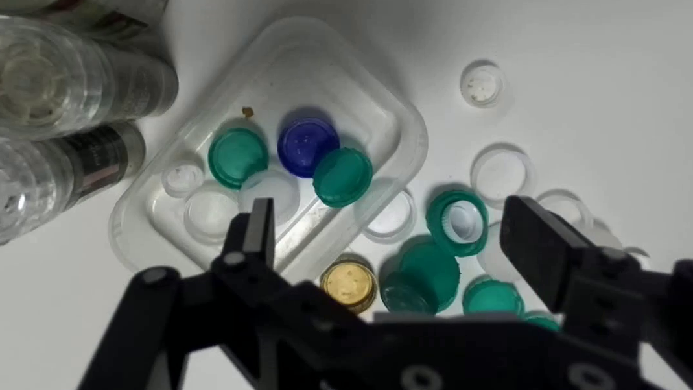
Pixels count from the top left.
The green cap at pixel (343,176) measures 3.3cm across.
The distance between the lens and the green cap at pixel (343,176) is 27.0cm.
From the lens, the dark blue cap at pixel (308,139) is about 29.1cm away.
